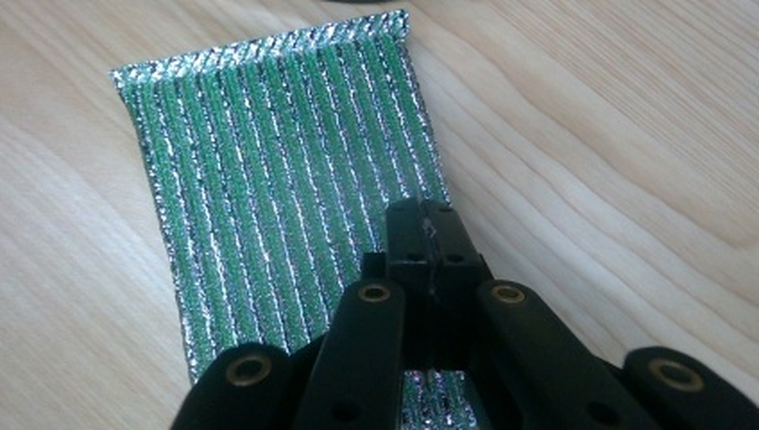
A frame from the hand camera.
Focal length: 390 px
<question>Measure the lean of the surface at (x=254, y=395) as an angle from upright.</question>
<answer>27°</answer>
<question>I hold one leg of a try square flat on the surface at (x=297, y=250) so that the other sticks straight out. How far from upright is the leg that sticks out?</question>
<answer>2°</answer>
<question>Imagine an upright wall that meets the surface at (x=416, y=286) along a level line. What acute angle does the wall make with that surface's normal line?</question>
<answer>16°</answer>
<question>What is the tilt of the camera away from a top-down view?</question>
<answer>10°</answer>
